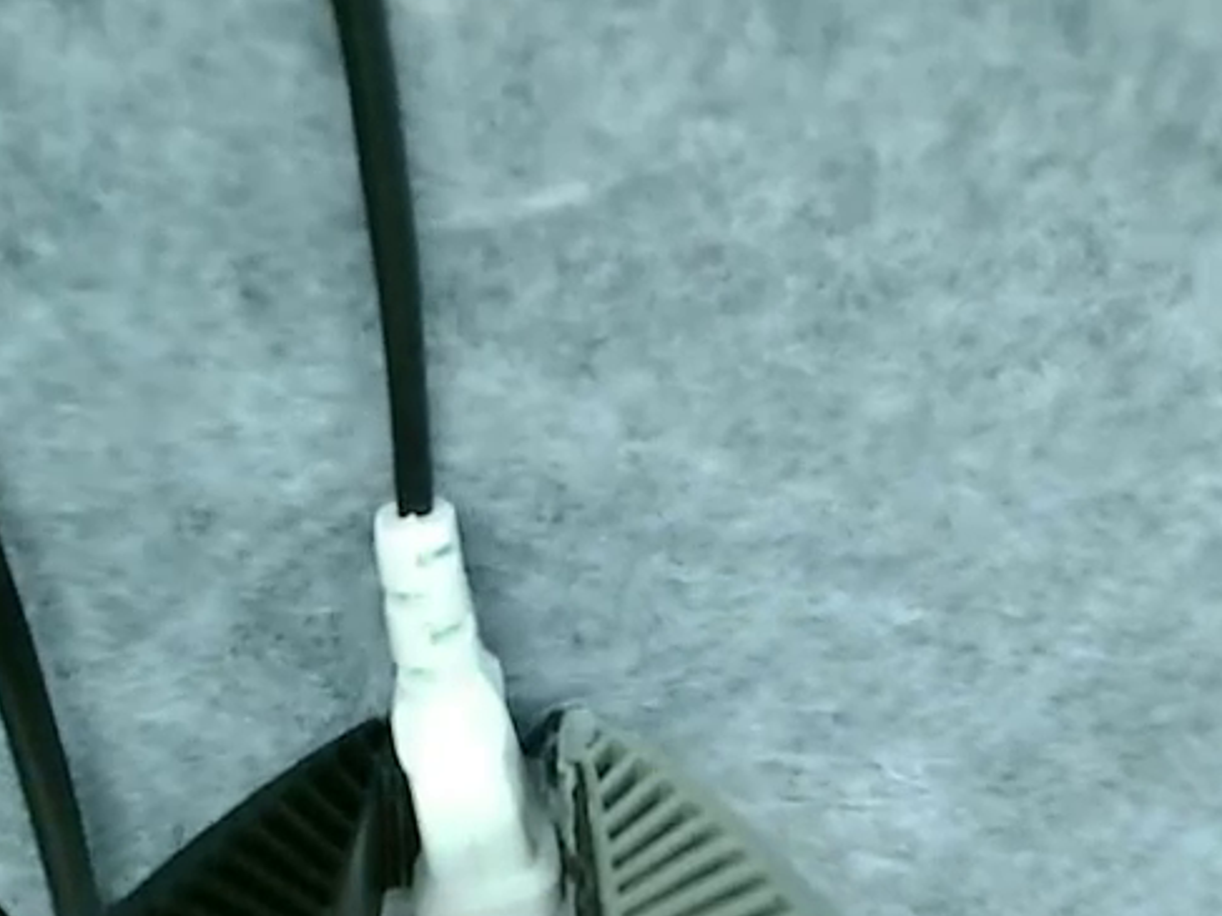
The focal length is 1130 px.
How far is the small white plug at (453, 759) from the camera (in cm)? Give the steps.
Physical size ≈ 1.3 cm
Edge pixels: (403, 766), (520, 750)
Size in the image = √((520 - 403)² + (766 - 750)²) = 118 px
Depth = focal length · physical size / size in the image = 1130 · 1.3 / 118 = 12.4 cm
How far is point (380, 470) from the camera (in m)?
0.120
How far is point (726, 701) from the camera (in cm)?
14.0
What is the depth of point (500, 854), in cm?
12.5
